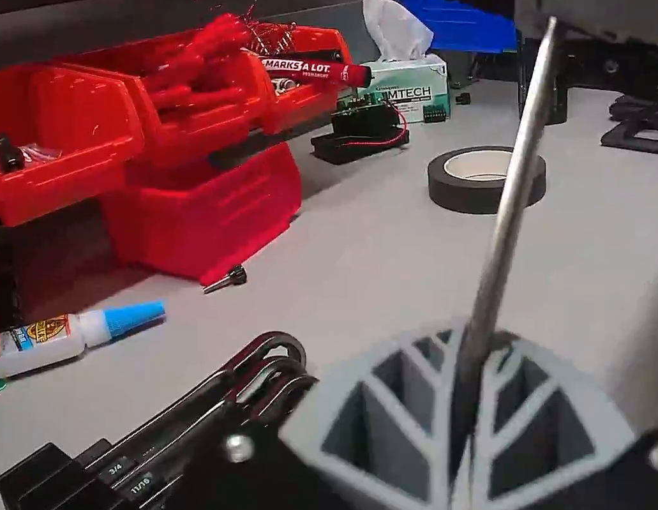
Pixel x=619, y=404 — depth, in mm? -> 307 millimeters
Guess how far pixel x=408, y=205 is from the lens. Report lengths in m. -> 0.564 meters
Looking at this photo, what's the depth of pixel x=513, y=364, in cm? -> 9.9 centimeters
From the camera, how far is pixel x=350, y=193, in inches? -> 23.7 inches
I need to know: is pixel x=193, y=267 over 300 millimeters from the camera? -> yes
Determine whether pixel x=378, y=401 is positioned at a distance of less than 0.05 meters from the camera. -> no
